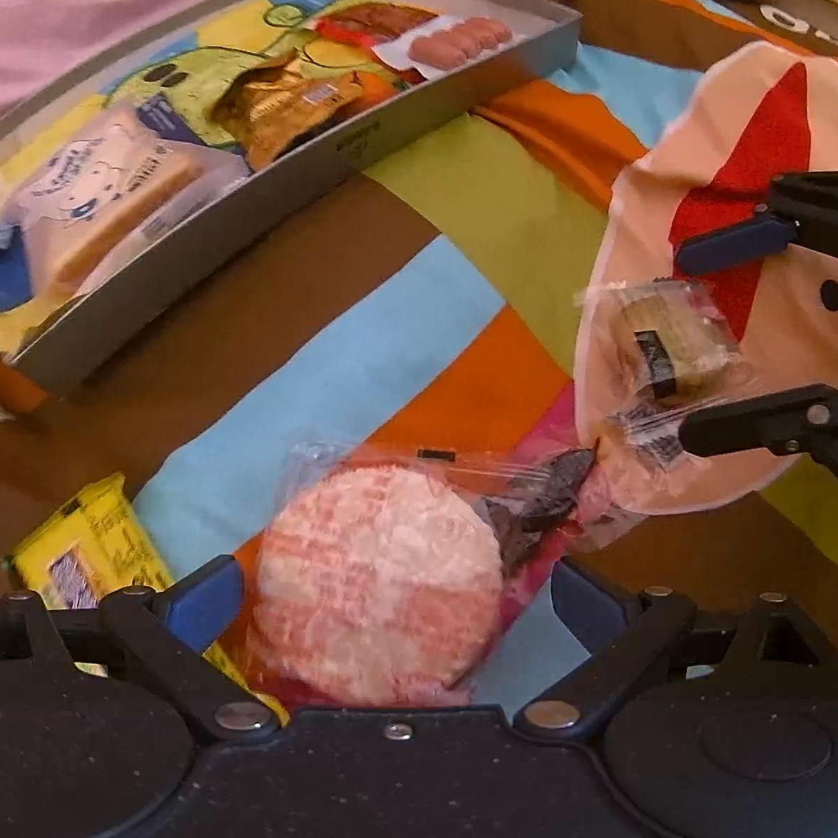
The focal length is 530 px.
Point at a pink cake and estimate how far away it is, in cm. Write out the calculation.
Location: (382, 575)
Edge pixels: (256, 581), (502, 590)
Span in the image = √((502 - 256)² + (590 - 581)²) = 246 px
Physical span ≈ 7.1 cm
Distance from the camera = focal length · physical span / span in the image = 530 · 7.1 / 246 = 15.3 cm
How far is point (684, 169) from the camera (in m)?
0.222
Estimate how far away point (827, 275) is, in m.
0.176
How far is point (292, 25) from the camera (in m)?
0.300
